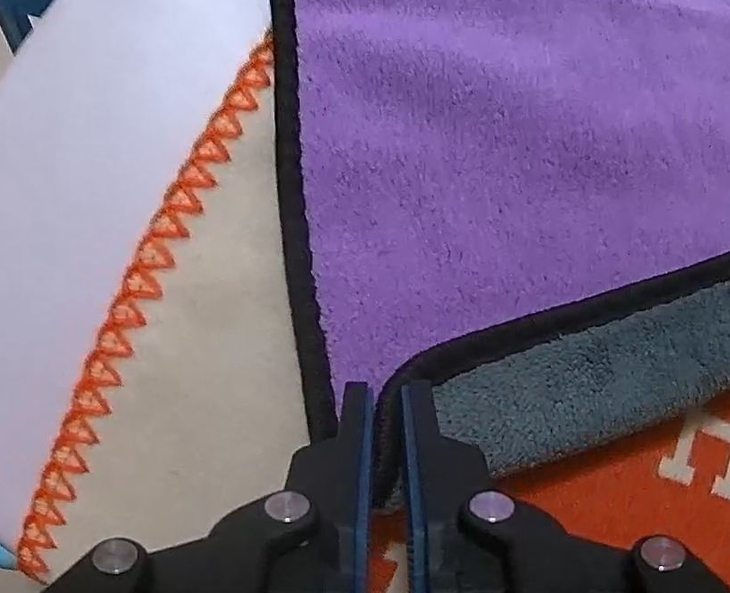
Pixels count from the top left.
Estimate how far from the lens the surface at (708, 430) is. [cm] ~16.4 cm
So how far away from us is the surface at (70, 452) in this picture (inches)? ~5.5 in
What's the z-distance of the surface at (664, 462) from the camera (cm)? ~16.0 cm
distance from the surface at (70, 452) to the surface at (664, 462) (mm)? ~187 mm
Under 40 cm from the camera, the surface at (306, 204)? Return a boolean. true
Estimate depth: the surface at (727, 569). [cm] ~15.6 cm
